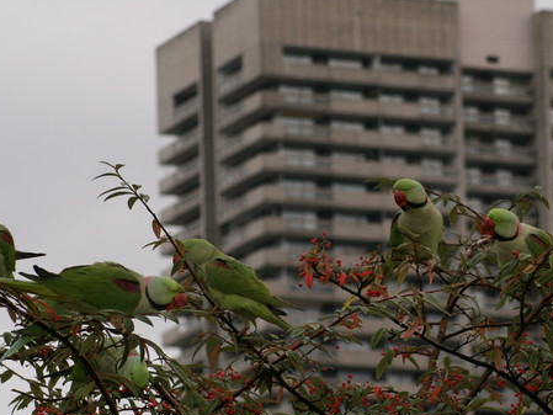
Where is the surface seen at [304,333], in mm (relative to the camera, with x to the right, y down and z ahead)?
(105, 467, 13130)

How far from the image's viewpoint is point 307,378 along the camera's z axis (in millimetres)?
13543

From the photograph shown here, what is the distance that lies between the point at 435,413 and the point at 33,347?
174 cm

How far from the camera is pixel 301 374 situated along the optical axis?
44.7 feet

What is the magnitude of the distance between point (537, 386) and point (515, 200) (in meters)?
1.01

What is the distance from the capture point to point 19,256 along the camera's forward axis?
44.2 feet

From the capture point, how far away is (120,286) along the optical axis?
13.2 m

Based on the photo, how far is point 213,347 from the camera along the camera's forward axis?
549 inches

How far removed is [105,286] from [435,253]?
172cm

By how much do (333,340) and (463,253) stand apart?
136 centimetres

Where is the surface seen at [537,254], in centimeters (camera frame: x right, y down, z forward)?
(102, 18, 1372)

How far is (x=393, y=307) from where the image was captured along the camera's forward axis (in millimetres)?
13594

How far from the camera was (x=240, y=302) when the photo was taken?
556 inches

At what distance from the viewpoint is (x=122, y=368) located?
13.6 meters

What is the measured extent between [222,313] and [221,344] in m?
0.44

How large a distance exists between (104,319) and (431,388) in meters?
2.32

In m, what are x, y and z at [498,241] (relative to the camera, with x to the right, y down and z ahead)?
(0.90, 0.14, 14.27)

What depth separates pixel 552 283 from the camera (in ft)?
44.3
